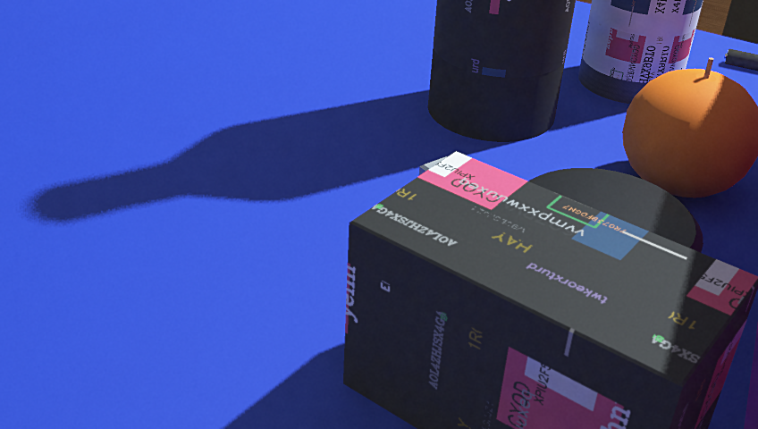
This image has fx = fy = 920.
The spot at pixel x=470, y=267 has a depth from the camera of 293 mm.
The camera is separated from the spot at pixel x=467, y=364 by 305 mm.
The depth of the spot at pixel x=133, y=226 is 435 mm.
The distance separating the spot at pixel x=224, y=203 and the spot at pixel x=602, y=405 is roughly 238 mm.
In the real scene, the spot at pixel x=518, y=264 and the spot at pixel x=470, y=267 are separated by 16 mm, point to point.
